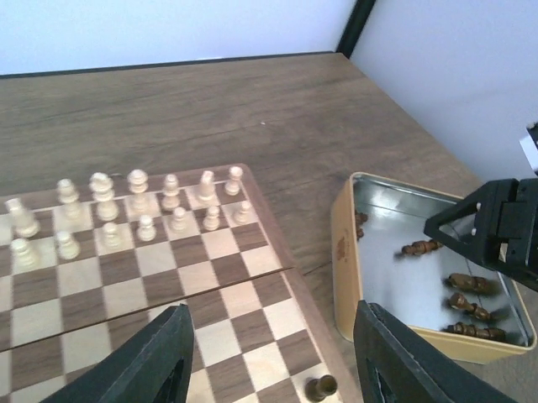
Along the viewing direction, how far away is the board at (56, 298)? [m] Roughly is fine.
Estimated at 0.26 meters.
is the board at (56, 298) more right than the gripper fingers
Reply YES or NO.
NO
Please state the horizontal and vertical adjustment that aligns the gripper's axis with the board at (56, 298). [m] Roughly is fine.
It's 0.17 meters left and 0.10 meters down in the gripper's frame.
